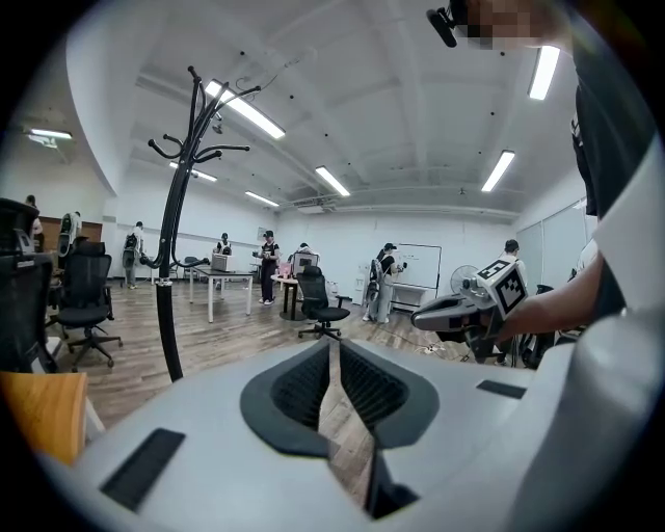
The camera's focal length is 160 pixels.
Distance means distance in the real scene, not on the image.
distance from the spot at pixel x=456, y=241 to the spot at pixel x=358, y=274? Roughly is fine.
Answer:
About 283 cm
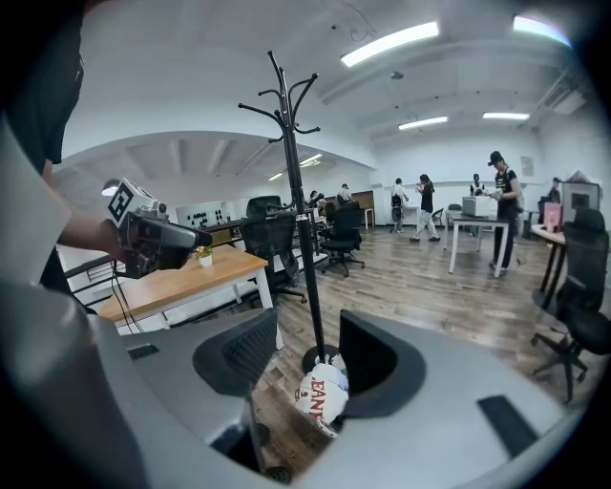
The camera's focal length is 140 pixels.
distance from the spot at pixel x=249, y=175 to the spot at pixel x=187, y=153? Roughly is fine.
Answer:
About 277 cm
